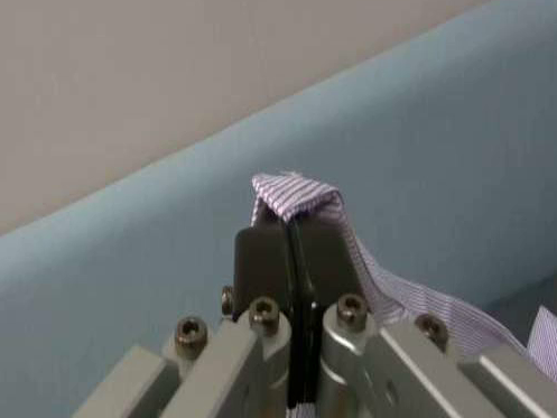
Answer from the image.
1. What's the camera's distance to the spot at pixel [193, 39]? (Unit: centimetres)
59.8 centimetres
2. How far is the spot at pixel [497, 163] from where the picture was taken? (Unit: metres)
0.651 metres
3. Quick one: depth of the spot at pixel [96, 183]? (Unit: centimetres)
61.9 centimetres
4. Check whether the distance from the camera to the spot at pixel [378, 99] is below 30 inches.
yes
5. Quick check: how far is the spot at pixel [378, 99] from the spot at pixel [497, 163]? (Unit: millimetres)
236 millimetres
